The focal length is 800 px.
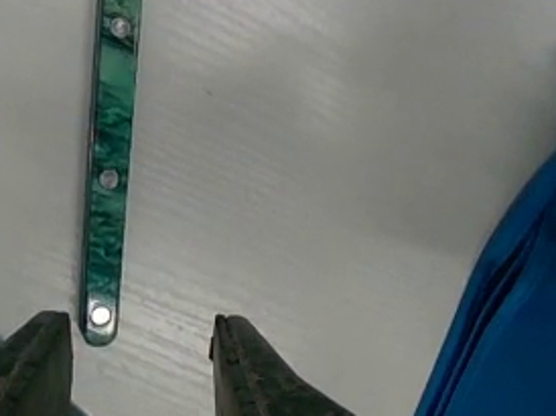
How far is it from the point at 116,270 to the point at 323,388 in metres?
0.10

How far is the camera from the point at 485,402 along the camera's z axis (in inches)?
13.22

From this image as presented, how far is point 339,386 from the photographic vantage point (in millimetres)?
307

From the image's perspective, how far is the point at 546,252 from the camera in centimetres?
32.5

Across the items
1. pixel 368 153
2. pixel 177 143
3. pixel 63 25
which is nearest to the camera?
pixel 63 25

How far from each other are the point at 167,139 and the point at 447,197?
10.9 cm

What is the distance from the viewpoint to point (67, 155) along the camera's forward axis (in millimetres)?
243

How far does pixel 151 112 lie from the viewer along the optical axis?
0.25 m

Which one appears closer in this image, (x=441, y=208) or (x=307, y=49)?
(x=307, y=49)

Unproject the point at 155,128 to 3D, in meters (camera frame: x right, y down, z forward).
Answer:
(-0.039, -0.025, 0.251)

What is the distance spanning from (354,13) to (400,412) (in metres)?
0.16

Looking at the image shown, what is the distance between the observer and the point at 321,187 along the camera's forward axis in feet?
0.92

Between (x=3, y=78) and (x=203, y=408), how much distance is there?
5.43 inches

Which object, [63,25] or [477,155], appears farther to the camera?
[477,155]

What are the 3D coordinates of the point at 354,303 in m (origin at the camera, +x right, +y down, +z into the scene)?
(0.027, 0.035, 0.299)

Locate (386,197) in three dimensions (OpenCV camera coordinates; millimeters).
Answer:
(38, -3, 291)

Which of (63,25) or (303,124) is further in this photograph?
(303,124)

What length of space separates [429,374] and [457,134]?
0.314 feet

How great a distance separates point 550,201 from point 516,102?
0.04 metres

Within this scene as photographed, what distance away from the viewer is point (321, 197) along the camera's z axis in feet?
0.92

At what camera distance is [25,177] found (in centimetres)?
24.0

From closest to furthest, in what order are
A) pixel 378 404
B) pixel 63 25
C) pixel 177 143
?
pixel 63 25, pixel 177 143, pixel 378 404

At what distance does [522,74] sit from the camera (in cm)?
29.7
